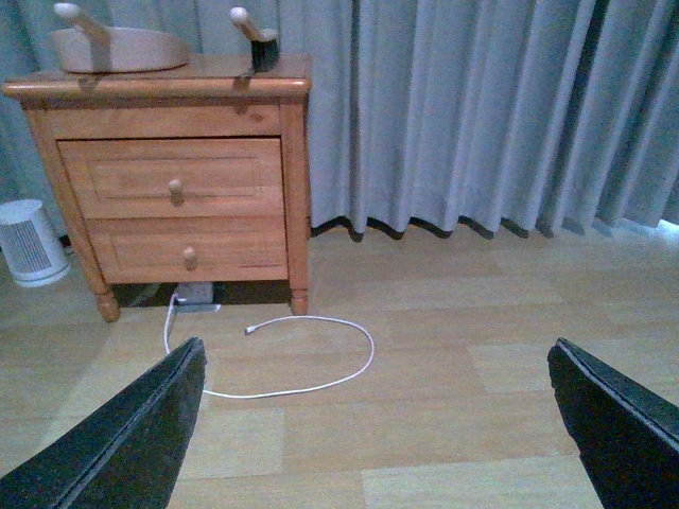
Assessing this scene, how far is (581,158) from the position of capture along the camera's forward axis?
40.70 inches

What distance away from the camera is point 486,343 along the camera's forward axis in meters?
0.904

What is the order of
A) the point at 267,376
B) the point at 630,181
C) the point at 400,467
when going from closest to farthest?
the point at 400,467 < the point at 267,376 < the point at 630,181

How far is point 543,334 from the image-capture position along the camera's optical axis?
92.5 centimetres

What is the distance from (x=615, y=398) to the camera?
0.257 feet

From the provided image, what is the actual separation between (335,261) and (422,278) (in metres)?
0.239

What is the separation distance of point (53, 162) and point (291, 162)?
0.418 meters

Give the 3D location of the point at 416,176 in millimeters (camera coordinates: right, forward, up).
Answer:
(193, 1057, 206)

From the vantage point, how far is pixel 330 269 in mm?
1128

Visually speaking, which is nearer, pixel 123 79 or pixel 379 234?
pixel 123 79

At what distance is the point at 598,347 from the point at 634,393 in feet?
3.166

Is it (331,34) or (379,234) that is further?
(379,234)

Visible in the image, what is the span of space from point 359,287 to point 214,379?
0.419 metres

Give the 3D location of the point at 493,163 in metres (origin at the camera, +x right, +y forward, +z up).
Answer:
(0.372, 1.013, 0.228)

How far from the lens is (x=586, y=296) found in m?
1.029

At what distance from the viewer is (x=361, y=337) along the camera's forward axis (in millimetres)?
917

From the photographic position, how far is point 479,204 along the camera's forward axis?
107.3 cm

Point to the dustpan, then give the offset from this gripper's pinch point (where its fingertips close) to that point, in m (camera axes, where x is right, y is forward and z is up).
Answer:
(118, 45), offset (-0.369, 0.583, 0.372)
